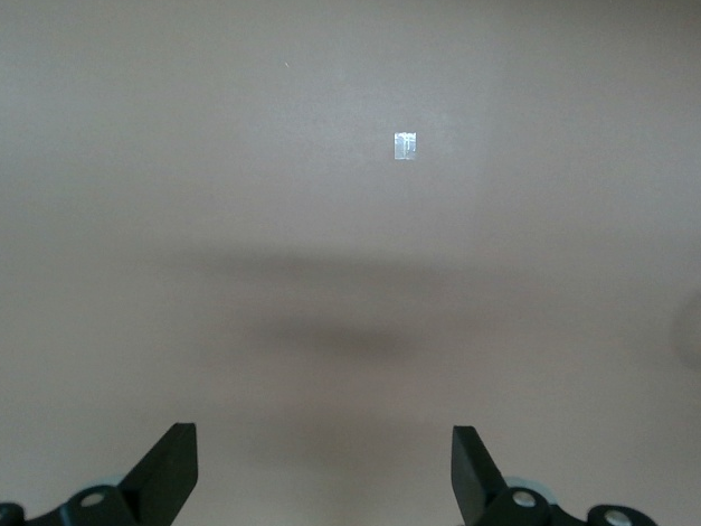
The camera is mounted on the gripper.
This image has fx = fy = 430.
**Question:** How far does the spot at (598, 373) lie from the point of view of this shot? (in centimeters) No need to be exact.
**Answer:** 55 centimetres

**Question:** I'd like the distance from the camera to the spot at (404, 282). (in centimeters) No need to be exact.
**Answer:** 53 centimetres

**Question:** Is the camera more than 90 centimetres away from the spot at (565, 168)? Return a boolean.
**Answer:** false

**Question:** How much distance lies between the spot at (404, 282) and the spot at (254, 308), point to point? (in centimeters) No need to be exact.
**Answer:** 19 centimetres

**Question:** Would you say the spot at (283, 225) sits under 100 centimetres away from the camera? Return a boolean.
**Answer:** true

**Question:** How far is it from the spot at (598, 373) over to the spot at (281, 341)? (in centimeters) No need to be exact.
**Answer:** 41 centimetres

